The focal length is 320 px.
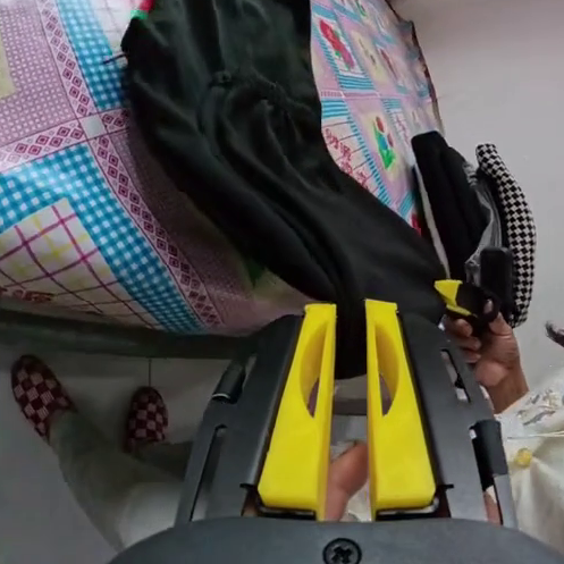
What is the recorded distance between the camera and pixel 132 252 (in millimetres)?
224

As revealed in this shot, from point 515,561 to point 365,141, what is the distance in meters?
0.678

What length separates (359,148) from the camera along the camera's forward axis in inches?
22.29

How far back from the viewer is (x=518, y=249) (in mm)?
611

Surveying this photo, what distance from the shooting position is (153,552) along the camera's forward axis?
0.046 metres

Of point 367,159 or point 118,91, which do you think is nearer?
point 118,91

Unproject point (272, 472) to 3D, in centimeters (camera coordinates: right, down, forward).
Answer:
(-0.4, 4.3, 6.5)

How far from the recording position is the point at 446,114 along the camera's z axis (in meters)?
1.338

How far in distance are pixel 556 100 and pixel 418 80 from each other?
680 mm

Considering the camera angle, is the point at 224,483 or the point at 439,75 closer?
the point at 224,483

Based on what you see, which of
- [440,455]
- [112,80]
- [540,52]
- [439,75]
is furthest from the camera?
[439,75]

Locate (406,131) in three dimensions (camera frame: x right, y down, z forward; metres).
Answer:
(0.376, -0.494, 0.911)

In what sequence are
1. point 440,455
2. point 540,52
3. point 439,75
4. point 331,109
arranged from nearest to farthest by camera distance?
1. point 440,455
2. point 331,109
3. point 540,52
4. point 439,75

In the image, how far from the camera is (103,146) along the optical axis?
210 mm

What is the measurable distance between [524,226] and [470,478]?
0.776 m

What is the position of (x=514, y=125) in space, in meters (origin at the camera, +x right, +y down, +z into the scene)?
(0.992, -0.744, 1.086)

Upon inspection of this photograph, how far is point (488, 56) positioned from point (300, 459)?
1948 mm

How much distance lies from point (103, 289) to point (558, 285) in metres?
1.330

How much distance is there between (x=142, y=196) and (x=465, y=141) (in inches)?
59.63

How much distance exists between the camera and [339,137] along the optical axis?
0.509m

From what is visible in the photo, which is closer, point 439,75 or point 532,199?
point 532,199

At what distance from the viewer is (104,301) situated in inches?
9.00

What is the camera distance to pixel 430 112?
134.3 centimetres
